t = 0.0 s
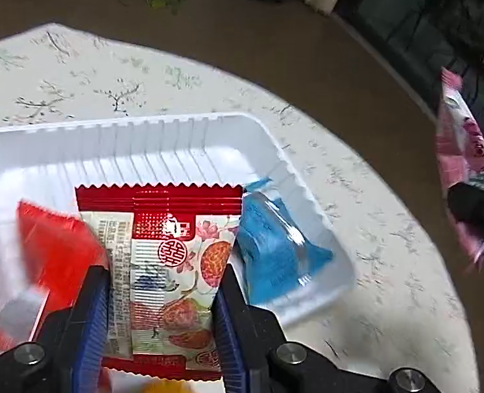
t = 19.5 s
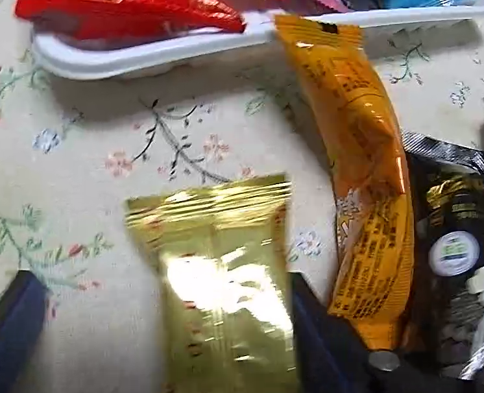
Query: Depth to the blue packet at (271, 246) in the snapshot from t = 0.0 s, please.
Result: About 30.3 centimeters.
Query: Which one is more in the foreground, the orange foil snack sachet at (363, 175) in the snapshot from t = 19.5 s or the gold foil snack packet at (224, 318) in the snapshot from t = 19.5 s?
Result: It looks like the gold foil snack packet is nearer.
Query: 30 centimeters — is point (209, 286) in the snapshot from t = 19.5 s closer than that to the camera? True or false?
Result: true
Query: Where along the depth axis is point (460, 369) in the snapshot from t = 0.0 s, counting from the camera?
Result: Somewhere near 35.7 centimeters.
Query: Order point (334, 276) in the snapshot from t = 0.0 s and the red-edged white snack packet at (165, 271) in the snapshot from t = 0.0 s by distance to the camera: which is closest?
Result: That's the red-edged white snack packet at (165, 271) in the snapshot from t = 0.0 s.
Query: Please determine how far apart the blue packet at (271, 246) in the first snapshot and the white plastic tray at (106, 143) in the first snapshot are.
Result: Around 15.8 centimeters, point to point.
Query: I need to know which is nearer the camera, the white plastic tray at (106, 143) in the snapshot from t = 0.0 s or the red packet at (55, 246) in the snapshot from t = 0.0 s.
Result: The red packet, I think.
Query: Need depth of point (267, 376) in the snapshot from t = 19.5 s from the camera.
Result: About 10.2 centimeters from the camera.
